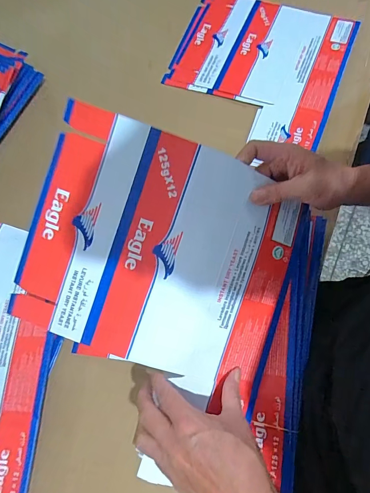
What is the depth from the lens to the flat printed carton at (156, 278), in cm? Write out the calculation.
Opposite edges: (34, 215), (284, 295)
Real size across the view ~ 28.2 cm
Apparent size = sqrt((284 - 34)**2 + (295 - 215)**2) = 262 px
Focal length ~ 320 px
Depth = focal length * real size / apparent size = 320 * 28.2 / 262 = 34.4 cm
